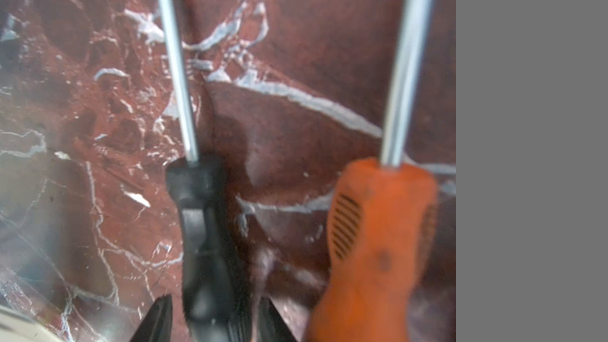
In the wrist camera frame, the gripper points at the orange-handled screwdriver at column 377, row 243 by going up.
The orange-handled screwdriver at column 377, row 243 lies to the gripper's right.
